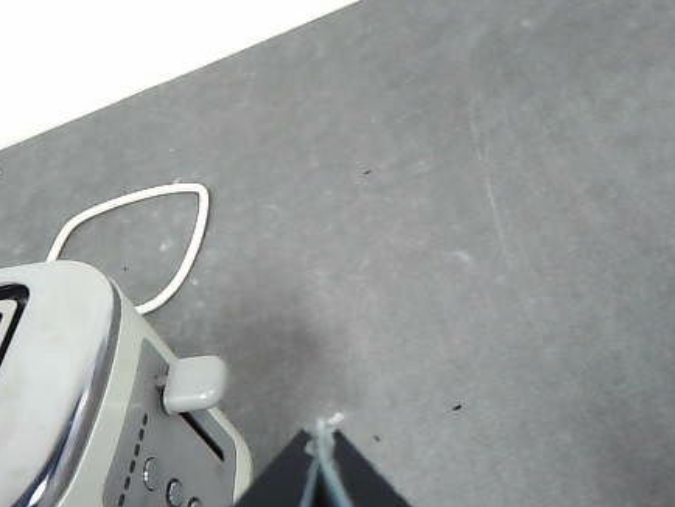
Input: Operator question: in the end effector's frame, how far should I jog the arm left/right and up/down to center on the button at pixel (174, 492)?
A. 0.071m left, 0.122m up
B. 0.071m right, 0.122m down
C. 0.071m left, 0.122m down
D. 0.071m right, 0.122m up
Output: C
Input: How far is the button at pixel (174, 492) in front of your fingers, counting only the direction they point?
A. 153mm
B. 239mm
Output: A
